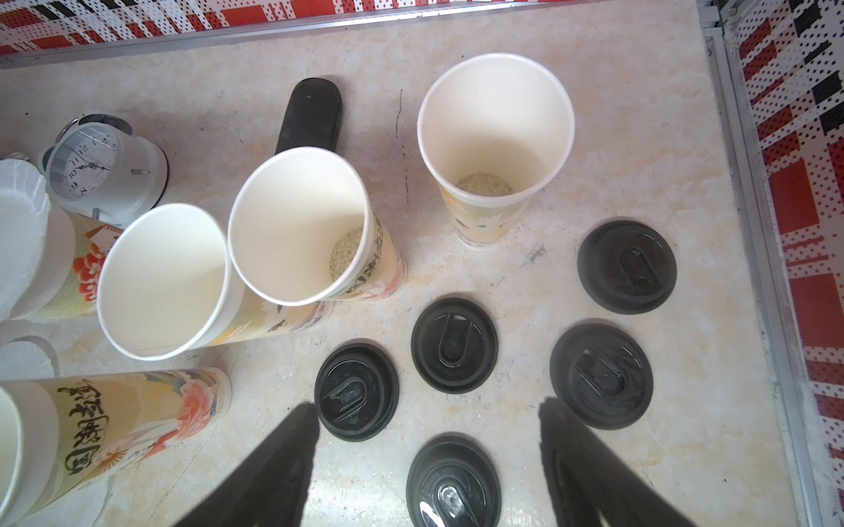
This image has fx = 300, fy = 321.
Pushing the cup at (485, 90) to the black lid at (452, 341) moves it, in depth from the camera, farther
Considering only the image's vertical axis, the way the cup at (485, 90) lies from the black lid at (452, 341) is up.
